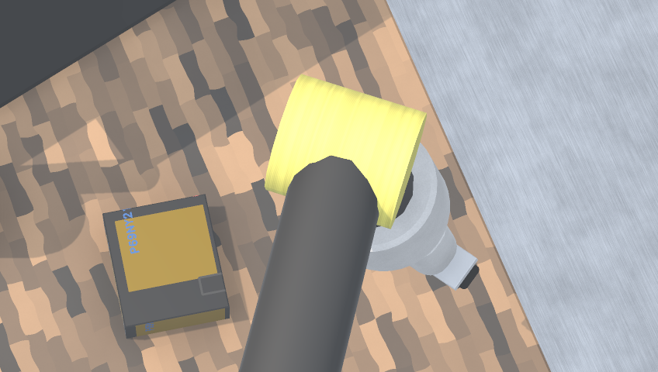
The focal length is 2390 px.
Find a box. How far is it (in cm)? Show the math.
Pixel: (166, 266)
Endpoints: (154, 204), (178, 328)
Size in the image = √((178 − 154)² + (328 − 204)²) = 126 px
Physical size ≈ 8.7 cm
Depth = focal length × physical size ÷ size in the image = 2390 × 8.7 ÷ 126 = 165.0 cm
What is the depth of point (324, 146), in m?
1.220
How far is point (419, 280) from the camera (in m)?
1.662
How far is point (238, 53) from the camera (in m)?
1.717
